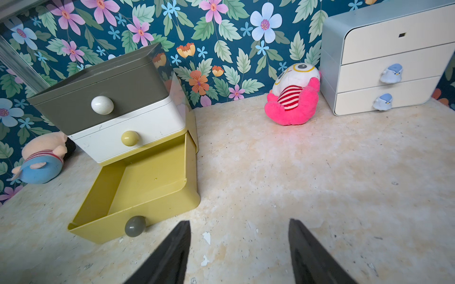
In the camera picture, the vertical way to aim at the drawer at [110, 98] is up.
The estimated depth of the drawer at [110, 98] from the camera is 272 millimeters.
